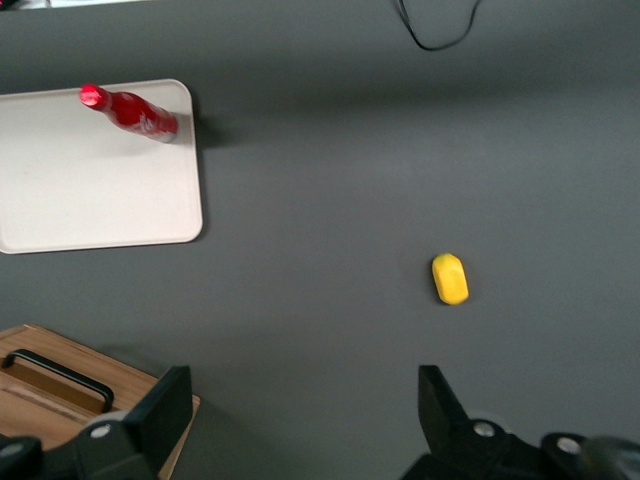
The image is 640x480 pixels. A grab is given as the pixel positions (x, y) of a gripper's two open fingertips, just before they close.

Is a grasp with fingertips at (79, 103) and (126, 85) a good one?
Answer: Yes

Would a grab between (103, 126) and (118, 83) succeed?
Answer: Yes

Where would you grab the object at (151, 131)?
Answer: [[105, 123], [119, 87]]

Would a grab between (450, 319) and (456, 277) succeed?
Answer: No

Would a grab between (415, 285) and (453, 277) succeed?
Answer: No

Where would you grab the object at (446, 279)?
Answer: [[427, 282], [466, 273]]

